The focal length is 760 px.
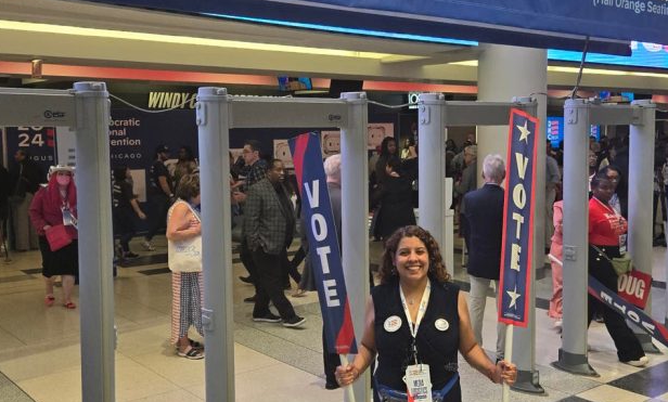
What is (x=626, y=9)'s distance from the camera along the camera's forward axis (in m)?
4.35

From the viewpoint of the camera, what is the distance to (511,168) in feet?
14.0

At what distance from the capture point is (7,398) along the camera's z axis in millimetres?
5182

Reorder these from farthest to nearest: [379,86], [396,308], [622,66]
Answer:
[379,86], [622,66], [396,308]

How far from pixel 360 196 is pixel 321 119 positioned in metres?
0.51

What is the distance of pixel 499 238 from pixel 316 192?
2308 mm

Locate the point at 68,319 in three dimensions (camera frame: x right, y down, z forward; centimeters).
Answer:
(-252, 112, 735)

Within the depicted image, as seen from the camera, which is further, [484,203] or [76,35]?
[76,35]

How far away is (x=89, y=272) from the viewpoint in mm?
3131

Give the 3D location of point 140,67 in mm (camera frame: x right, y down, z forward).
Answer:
(-2412, -1665, 9585)

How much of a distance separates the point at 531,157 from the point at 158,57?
602 centimetres

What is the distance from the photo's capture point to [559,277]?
6182 mm

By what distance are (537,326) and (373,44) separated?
3.91 m

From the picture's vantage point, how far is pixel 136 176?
1299cm

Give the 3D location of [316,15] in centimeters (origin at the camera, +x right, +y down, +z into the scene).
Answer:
(-7, -78, 320)

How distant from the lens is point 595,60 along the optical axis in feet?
32.6

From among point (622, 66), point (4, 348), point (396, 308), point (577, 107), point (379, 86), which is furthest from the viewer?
point (379, 86)

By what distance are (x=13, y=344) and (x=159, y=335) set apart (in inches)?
46.7

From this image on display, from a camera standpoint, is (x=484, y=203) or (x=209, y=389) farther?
(x=484, y=203)

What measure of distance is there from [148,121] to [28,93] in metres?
10.5

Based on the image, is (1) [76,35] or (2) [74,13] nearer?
(2) [74,13]

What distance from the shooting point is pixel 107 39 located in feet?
28.8

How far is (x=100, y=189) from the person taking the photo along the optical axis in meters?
3.08
